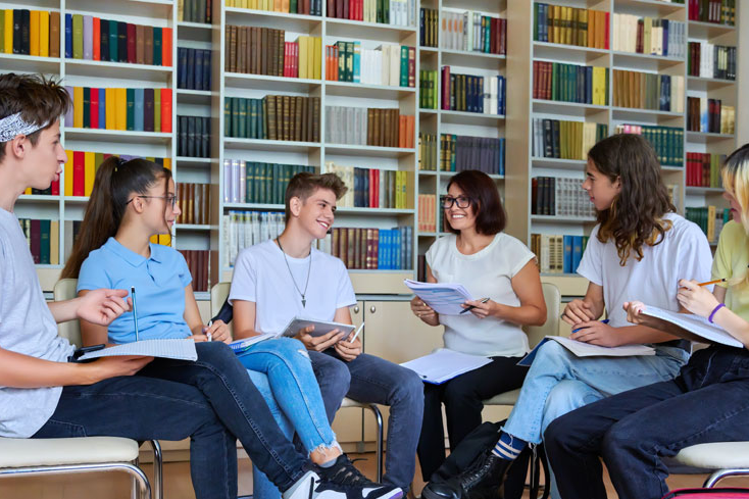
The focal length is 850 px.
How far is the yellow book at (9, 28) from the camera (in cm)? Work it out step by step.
Edge pixels: (9, 9), (8, 53)
Actual size ≈ 20.2 cm
Apparent size = √((9 − 8)² + (53 − 9)²) = 44 px
Distance = focal length × actual size / apparent size = 850 × 20.2 / 44 = 390.2 cm
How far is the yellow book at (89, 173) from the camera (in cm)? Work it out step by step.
Edge pixels: (90, 152), (88, 195)
Actual size ≈ 21.0 cm
Apparent size = √((90 − 88)² + (195 − 152)²) = 43 px
Distance = focal length × actual size / apparent size = 850 × 21.0 / 43 = 415.1 cm
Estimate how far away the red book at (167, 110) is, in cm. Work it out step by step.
Edge pixels: (166, 88), (166, 132)
Actual size ≈ 21.7 cm
Apparent size = 132 − 88 = 44 px
Distance = focal length × actual size / apparent size = 850 × 21.7 / 44 = 419.2 cm
